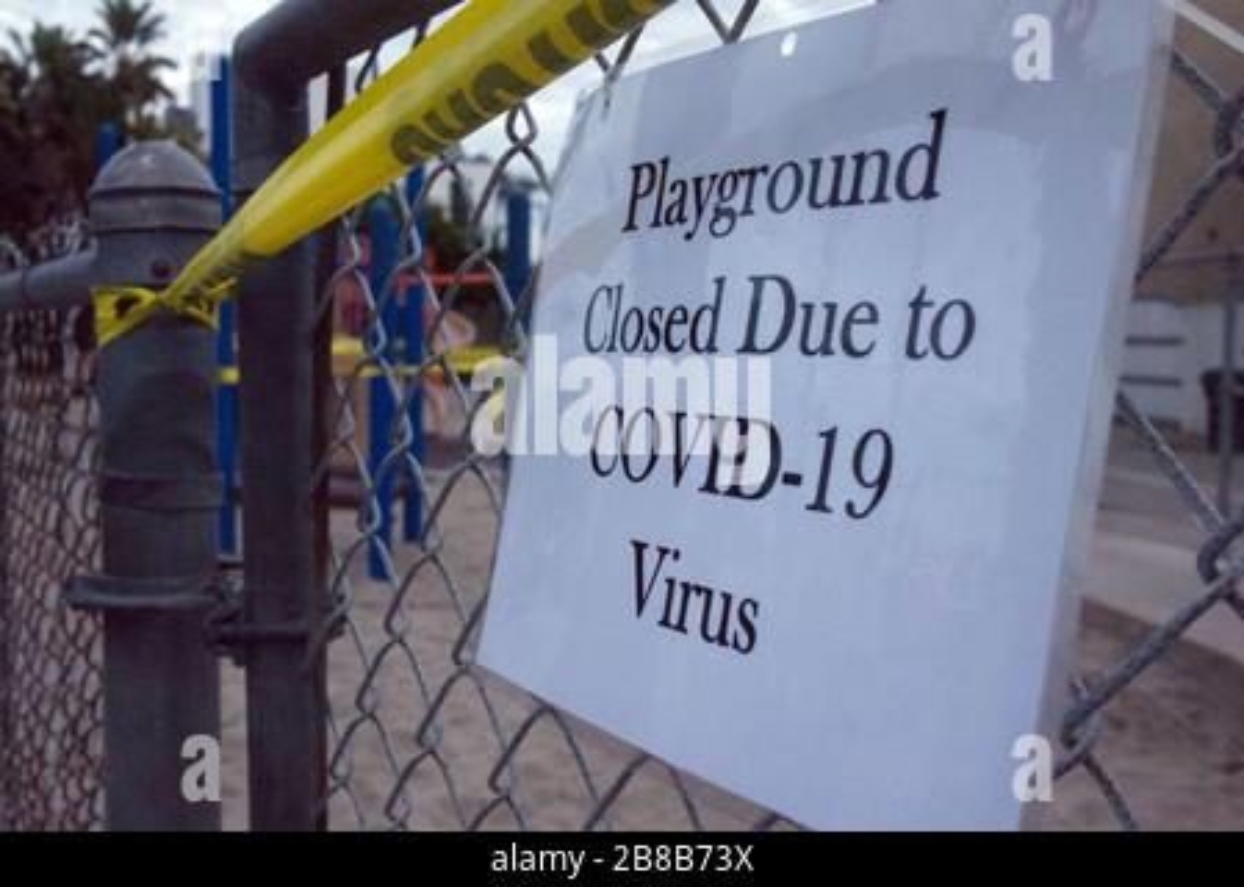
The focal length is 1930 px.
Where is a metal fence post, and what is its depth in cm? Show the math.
Position in the image: (278, 478)
Edges: (245, 34), (289, 827)
Span in pixels = √((289 − 245)² + (827 − 34)²) = 794 px
Physical span ≈ 45.3 cm
Depth = focal length × physical span / span in pixels = 1930 × 45.3 / 794 = 110.1 cm
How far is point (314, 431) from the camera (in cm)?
111.8
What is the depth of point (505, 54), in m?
0.823
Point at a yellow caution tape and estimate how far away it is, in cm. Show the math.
Position in the image: (150, 303)
Edges: (95, 314), (228, 295)
Span in pixels = √((228 − 95)² + (314 − 295)²) = 134 px
Physical span ≈ 8.3 cm
Depth = focal length × physical span / span in pixels = 1930 × 8.3 / 134 = 119.5 cm
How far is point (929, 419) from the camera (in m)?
0.756
